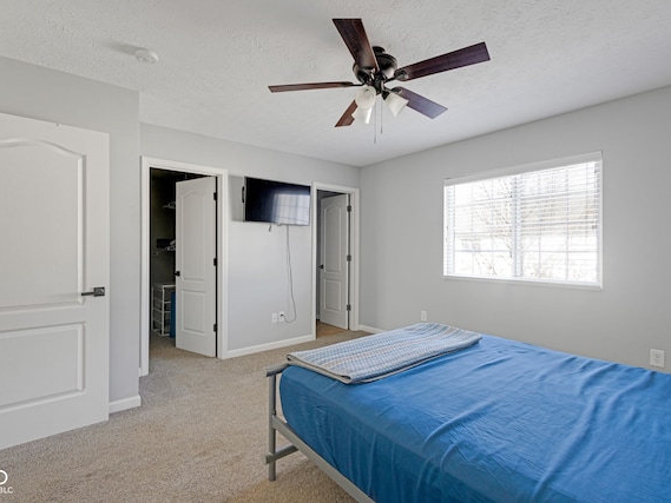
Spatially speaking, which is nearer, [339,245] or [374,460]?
[374,460]

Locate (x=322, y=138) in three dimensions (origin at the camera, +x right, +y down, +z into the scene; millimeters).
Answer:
(-149, -1292, 3897)

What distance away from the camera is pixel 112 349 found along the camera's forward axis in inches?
105

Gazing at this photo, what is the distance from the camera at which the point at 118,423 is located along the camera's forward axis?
251 cm

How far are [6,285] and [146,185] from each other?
158cm

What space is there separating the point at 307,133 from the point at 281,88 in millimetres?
1765

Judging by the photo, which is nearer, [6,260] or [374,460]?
[374,460]

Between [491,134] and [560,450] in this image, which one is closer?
[560,450]

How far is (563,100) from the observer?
2.88 metres

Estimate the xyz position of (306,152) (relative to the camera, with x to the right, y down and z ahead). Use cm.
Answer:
(-39, -131, 451)

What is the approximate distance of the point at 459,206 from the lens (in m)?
4.13

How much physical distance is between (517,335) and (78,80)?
442 centimetres

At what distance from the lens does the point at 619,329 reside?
2.86 meters

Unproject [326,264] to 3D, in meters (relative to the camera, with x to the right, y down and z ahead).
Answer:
(-0.16, 0.22, 5.84)

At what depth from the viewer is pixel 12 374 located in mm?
2192

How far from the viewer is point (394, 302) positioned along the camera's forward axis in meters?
4.78

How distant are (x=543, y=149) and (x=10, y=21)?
13.4 ft

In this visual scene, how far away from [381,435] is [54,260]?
7.96 feet

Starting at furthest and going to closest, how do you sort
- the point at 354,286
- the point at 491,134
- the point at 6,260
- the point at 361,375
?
1. the point at 354,286
2. the point at 491,134
3. the point at 6,260
4. the point at 361,375

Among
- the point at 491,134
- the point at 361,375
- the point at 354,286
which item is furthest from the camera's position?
the point at 354,286

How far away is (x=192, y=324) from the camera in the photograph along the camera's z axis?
13.9 feet

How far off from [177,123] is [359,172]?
269 cm

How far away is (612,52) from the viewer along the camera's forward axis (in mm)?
2173
